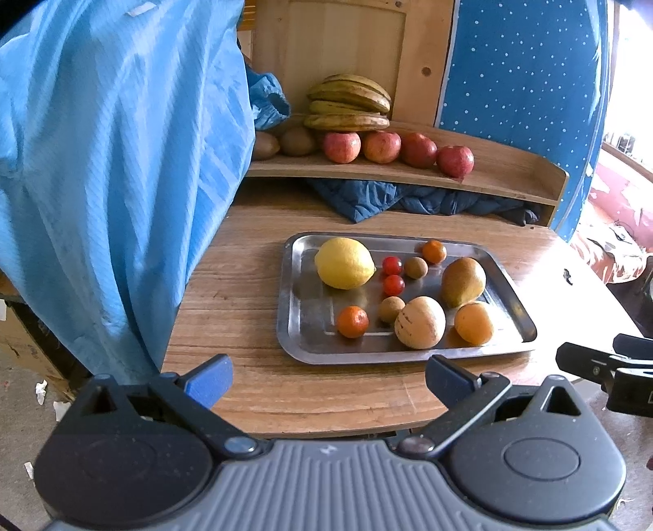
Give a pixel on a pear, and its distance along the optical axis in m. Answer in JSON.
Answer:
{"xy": [462, 282], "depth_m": 0.310}

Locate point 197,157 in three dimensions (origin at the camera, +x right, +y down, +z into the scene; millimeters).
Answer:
(-139, -133, 279)

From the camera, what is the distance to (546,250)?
474mm

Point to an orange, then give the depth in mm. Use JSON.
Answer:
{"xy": [474, 324], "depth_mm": 282}

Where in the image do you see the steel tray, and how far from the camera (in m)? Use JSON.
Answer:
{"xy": [294, 326], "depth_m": 0.290}

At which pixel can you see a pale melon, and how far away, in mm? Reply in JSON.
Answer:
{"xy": [419, 322], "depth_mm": 261}

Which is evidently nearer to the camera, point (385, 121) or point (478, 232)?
point (385, 121)

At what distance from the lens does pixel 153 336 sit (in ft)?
1.115

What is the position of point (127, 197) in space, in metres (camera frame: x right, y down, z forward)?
(-0.202, -0.085, 0.245)

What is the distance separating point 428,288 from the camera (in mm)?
358

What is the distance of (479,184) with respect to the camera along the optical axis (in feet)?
1.608

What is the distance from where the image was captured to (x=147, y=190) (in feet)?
0.870

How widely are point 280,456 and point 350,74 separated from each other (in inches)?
21.46

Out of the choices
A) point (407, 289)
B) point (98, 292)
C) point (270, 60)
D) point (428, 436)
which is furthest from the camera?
point (270, 60)

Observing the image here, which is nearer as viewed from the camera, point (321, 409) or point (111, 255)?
point (321, 409)

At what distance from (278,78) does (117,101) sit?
13.23 inches

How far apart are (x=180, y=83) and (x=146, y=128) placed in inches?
2.65

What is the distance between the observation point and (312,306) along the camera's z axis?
31.7cm

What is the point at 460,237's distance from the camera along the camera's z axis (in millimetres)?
464

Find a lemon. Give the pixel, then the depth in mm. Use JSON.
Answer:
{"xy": [343, 263], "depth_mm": 311}

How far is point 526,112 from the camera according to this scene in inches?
18.88

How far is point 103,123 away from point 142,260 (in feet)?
0.525
